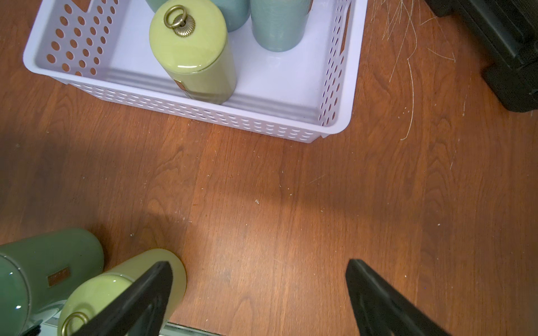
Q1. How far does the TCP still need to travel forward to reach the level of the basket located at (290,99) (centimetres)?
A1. 21.4 cm.

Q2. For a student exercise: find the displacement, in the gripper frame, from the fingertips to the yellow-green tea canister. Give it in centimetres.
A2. Left: 6.9 cm; up: 10.3 cm; forward: 14.6 cm.

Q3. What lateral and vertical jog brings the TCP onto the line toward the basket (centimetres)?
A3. Right: 4.0 cm; up: 4.6 cm.

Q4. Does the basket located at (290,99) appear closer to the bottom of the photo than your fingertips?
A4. No.

